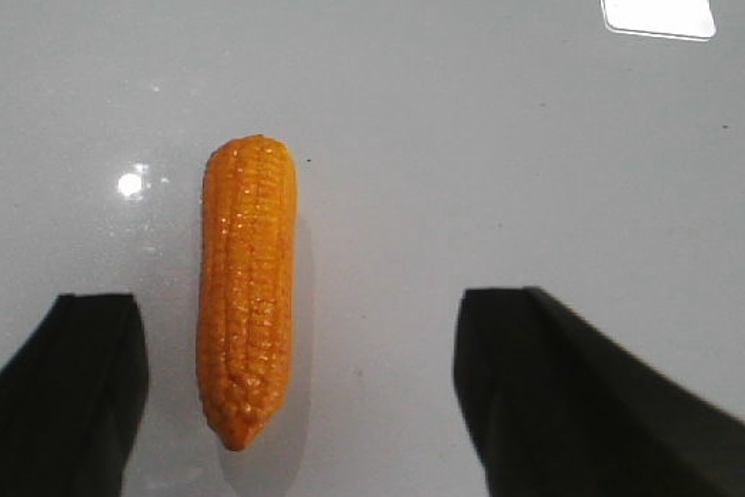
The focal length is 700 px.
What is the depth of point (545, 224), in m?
0.349
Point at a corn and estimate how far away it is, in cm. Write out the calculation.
Pixel: (249, 184)
Endpoints: (241, 449), (250, 136)
Span in pixels = √((250 − 241)² + (449 − 136)²) = 313 px
Actual span ≈ 13.2 cm
Distance = focal length × actual span ÷ span in pixels = 700 × 13.2 ÷ 313 = 29.5 cm
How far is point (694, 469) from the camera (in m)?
0.069
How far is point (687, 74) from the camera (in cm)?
40.5
